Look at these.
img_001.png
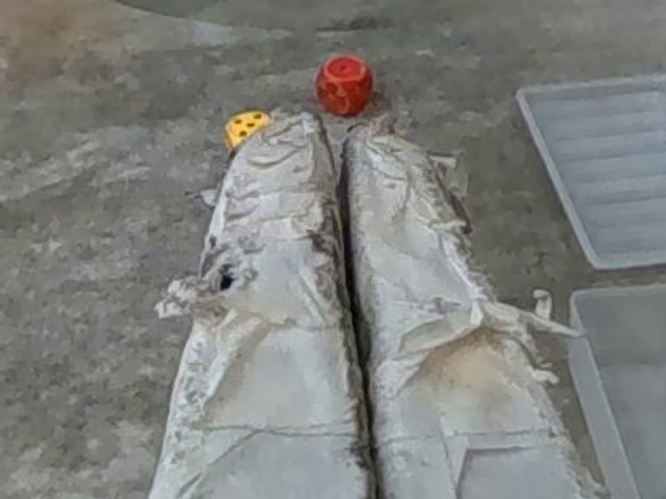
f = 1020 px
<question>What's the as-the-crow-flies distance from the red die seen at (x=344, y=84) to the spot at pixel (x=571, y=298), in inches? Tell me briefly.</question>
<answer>Close to 14.0 inches.</answer>
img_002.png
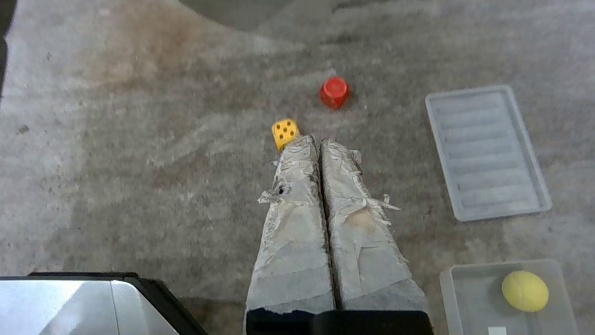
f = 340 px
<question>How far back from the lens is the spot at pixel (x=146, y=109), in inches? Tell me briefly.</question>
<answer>29.5 inches, roughly.</answer>
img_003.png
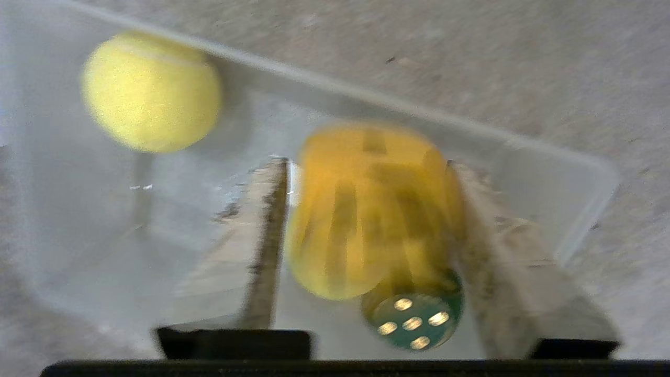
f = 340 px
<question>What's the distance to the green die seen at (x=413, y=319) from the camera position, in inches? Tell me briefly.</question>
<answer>7.7 inches, roughly.</answer>
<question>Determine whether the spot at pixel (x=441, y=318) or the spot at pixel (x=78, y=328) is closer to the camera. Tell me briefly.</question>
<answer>The spot at pixel (x=441, y=318) is closer.</answer>
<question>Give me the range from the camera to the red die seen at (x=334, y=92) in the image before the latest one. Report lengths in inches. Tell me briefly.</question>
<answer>It's roughly 27.3 inches from the lens.</answer>
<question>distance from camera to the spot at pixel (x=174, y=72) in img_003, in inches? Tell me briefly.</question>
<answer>I'd estimate 6.5 inches.</answer>
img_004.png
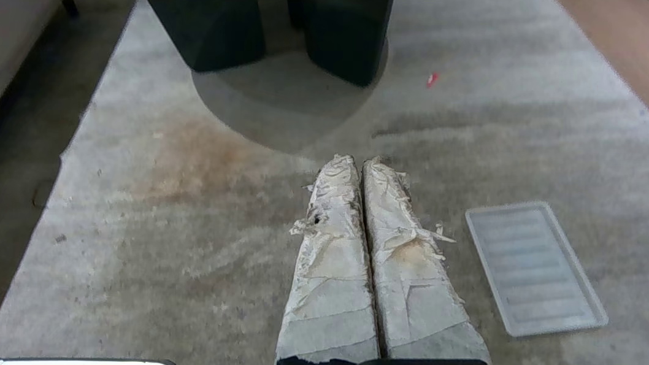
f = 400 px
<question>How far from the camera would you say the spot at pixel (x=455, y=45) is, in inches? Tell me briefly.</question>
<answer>The depth is 49.0 inches.</answer>
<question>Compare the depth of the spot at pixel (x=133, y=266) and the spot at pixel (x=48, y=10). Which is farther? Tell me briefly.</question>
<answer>That's the spot at pixel (x=48, y=10).</answer>
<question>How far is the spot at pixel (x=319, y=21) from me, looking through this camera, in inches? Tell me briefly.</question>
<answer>About 42.0 inches from the camera.</answer>
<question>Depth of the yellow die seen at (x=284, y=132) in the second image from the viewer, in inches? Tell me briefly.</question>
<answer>The yellow die seen at (x=284, y=132) in the second image sits about 26.3 inches away.</answer>
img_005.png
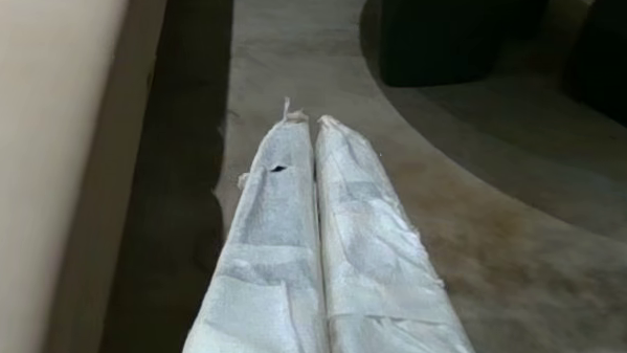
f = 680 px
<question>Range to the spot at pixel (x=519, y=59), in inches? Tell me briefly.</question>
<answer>About 56.9 inches.</answer>
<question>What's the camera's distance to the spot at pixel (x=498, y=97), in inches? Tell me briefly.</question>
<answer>I'd say 52.7 inches.</answer>
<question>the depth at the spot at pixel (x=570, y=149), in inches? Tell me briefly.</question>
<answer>Roughly 49.3 inches from the viewpoint.</answer>
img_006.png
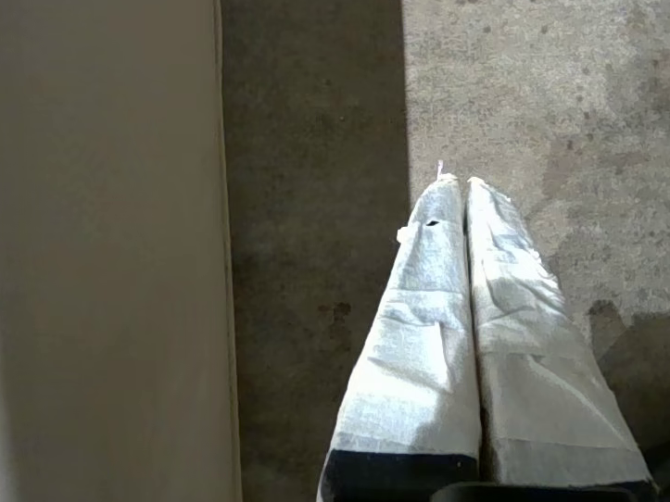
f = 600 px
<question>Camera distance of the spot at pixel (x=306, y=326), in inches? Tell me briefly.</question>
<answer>The spot at pixel (x=306, y=326) sits about 23.5 inches away.</answer>
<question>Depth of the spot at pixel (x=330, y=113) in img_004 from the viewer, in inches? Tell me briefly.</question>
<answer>Close to 42.3 inches.</answer>
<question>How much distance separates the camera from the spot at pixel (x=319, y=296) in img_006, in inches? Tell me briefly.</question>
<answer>It's roughly 23.3 inches from the lens.</answer>
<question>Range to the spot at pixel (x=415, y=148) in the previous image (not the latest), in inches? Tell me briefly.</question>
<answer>Close to 47.3 inches.</answer>
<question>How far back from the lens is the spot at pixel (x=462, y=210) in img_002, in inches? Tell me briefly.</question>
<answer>That's 26.0 inches.</answer>
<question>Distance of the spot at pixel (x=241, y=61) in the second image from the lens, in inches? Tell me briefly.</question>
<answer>Around 30.7 inches.</answer>
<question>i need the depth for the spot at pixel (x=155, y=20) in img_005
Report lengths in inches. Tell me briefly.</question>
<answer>Roughly 37.5 inches from the viewpoint.</answer>
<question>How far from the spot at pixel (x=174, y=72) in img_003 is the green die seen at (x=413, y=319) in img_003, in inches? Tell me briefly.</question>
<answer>Approximately 7.3 inches.</answer>
